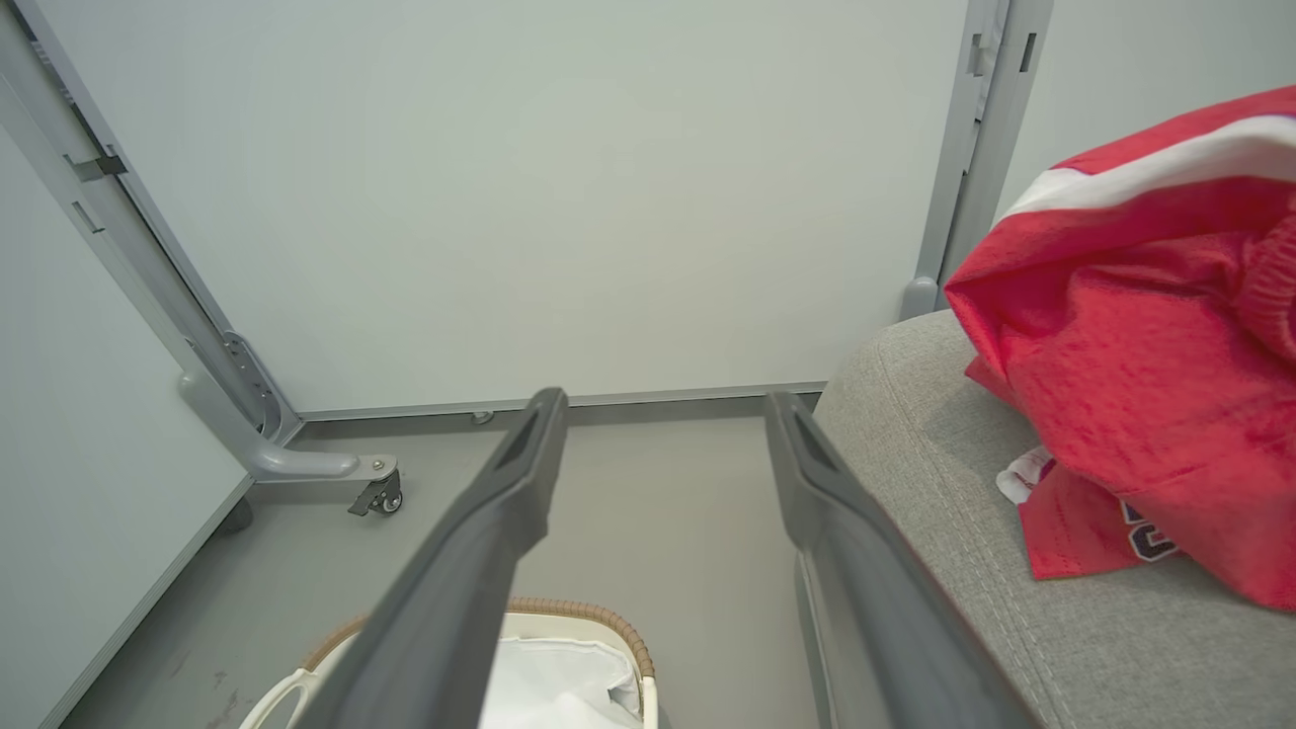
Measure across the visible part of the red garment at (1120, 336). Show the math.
True size ≈ 17.6 cm
Opposite edges: (1120, 140), (1120, 566)
Size in pixels = 566 - 140 = 426 px
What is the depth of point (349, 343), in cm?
72.6
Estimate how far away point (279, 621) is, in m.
0.60
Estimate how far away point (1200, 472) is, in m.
0.16
